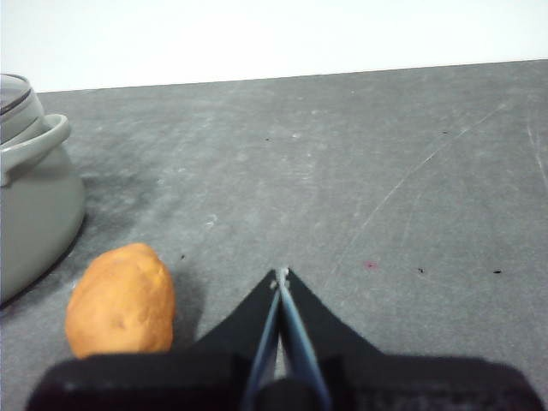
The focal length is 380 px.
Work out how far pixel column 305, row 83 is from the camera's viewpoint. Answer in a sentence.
The distance between the lens and pixel column 305, row 83 is 70.7cm.
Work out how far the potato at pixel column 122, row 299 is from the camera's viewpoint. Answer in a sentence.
The distance between the lens and the potato at pixel column 122, row 299 is 22.6cm.
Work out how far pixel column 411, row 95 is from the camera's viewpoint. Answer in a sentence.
The distance between the lens and pixel column 411, row 95 is 59.1cm.
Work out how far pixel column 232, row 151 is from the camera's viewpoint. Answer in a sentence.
The distance between the lens and pixel column 232, row 151 is 50.2cm.
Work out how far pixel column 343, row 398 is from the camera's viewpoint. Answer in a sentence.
The distance between the lens and pixel column 343, row 398 is 5.7cm.
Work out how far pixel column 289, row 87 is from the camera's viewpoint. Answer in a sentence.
The distance between the lens and pixel column 289, row 87 is 69.2cm.
